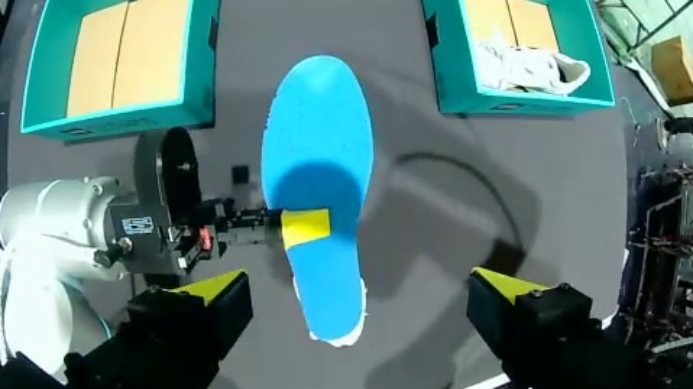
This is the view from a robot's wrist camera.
Please work out how wide the insole located at <316, 161> is. Report lengths in inches. Round it. Answer in JSON. Answer: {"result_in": 3}
I want to know how far the insole located at <316, 161> is from the camera. Report lengths in inches. Round it. Answer in JSON. Answer: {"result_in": 9}
